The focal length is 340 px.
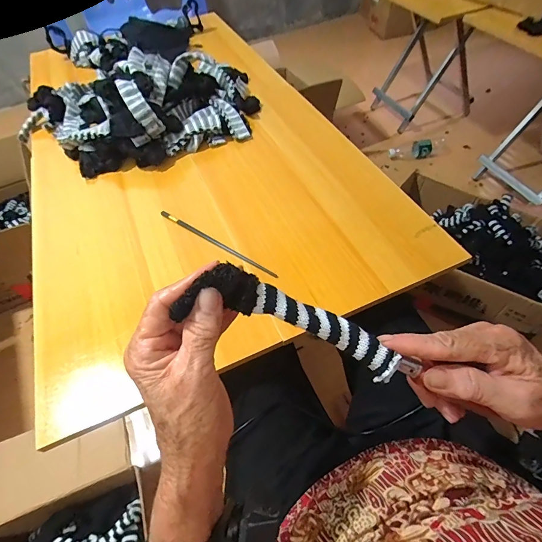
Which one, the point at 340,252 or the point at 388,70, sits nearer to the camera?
the point at 340,252

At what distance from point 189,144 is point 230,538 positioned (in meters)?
0.629

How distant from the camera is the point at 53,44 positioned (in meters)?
0.969

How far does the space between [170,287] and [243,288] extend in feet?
0.159

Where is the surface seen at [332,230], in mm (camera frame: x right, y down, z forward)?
(96, -63, 527)

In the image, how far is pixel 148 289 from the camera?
48.8cm

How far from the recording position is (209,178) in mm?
621

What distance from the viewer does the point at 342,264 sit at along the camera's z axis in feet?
1.606

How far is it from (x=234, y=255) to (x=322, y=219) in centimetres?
15.6

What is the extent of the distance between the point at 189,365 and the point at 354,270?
327 mm

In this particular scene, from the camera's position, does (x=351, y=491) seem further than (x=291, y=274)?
No

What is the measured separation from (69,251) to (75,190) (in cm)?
16.0

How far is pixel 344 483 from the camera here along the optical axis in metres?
0.326

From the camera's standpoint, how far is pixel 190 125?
662 mm

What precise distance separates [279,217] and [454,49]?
121.2 cm

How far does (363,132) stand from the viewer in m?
1.538

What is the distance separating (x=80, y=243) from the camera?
54.9cm

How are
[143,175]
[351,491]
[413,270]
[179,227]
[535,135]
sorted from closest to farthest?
[351,491] → [413,270] → [179,227] → [143,175] → [535,135]

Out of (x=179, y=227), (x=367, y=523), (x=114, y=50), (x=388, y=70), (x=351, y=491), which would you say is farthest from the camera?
(x=388, y=70)

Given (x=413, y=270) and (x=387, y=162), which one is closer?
(x=413, y=270)

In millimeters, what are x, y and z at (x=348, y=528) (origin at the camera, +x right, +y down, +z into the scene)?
(65, 216, 280)

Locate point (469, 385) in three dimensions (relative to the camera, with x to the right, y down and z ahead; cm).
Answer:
(13.9, 8.0, 23.3)

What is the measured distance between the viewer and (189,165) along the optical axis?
2.139 ft
